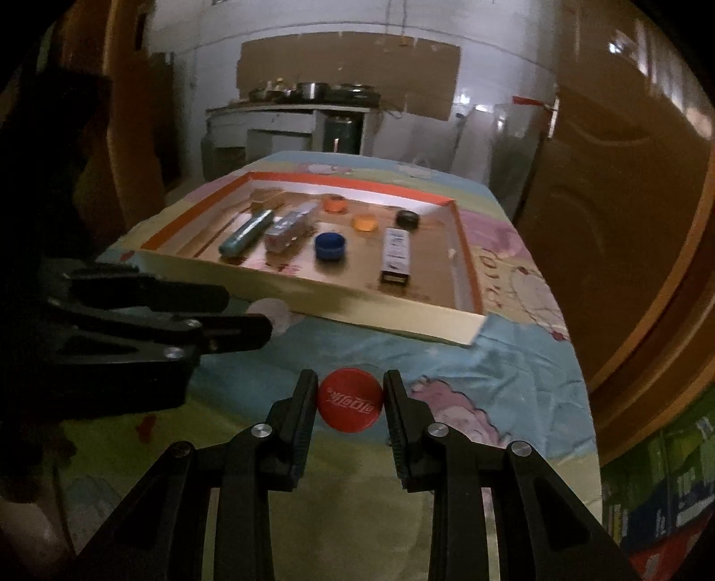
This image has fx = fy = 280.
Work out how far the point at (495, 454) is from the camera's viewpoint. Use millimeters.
65 millimetres
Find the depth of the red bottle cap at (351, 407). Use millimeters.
106 millimetres
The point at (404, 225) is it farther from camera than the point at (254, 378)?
Yes
